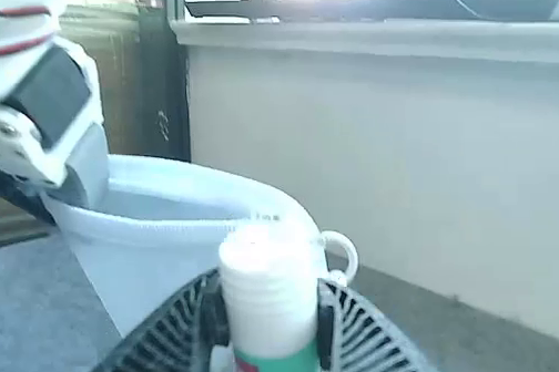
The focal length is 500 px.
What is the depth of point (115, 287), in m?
0.24
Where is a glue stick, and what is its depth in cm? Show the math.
Location: (270, 280)
Endpoints: (232, 342), (315, 338)
Size in pixels = √((315 − 232)² + (342 − 338)²) = 83 px
Real size ≈ 2.0 cm
Depth = focal length × real size ÷ size in pixels = 500 × 2.0 ÷ 83 = 12.0 cm
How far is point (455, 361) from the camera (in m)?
0.41
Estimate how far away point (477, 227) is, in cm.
51.2
